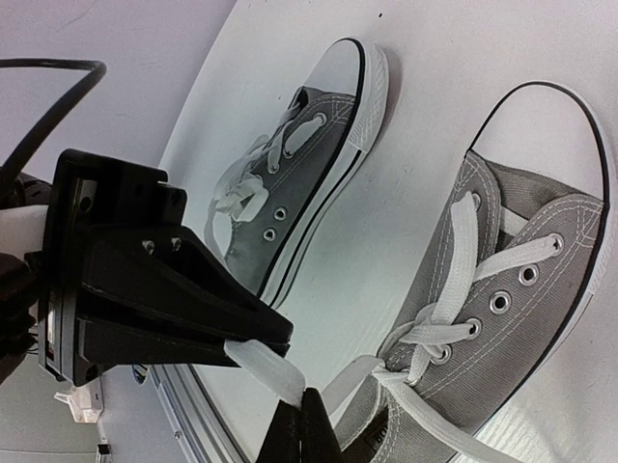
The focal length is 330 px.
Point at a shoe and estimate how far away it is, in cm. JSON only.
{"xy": [275, 193], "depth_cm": 24.0}
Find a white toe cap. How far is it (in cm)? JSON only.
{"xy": [539, 132], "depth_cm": 11.9}
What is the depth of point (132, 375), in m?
0.505
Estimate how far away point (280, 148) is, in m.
0.235
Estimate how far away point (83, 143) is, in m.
0.539
